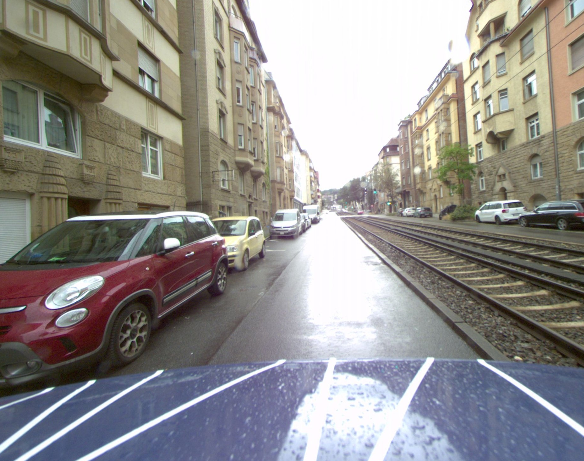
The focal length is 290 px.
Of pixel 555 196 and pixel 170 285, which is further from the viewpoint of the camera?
pixel 555 196

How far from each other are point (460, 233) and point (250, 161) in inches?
603

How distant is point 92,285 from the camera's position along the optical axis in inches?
129

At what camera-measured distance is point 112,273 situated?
359 centimetres

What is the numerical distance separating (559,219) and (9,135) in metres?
20.3

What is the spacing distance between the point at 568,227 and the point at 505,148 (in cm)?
1579

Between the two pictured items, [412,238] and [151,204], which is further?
[412,238]

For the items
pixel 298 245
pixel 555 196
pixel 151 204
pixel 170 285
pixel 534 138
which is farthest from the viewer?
pixel 534 138

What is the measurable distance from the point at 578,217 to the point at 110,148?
752 inches

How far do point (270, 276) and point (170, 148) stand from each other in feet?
27.2

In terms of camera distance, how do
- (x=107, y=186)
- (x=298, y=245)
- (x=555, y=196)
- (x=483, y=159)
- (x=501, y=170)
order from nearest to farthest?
(x=107, y=186) → (x=298, y=245) → (x=555, y=196) → (x=501, y=170) → (x=483, y=159)

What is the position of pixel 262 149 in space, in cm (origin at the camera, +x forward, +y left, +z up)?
(2622, 249, 729)

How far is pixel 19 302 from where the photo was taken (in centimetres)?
301

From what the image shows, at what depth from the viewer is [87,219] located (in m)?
9.42

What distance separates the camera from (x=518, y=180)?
2200 centimetres

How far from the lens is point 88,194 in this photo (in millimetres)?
8994

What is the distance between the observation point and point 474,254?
8.64 metres

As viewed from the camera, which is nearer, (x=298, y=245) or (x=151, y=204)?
(x=151, y=204)

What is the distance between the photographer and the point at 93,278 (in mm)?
3542

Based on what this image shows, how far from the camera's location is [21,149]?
7481 millimetres

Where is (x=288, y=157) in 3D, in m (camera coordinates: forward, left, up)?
(46.18, 0.29, 11.81)

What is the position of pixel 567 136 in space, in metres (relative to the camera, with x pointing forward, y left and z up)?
(16.60, -18.62, 6.30)

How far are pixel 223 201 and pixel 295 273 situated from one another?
11.9m
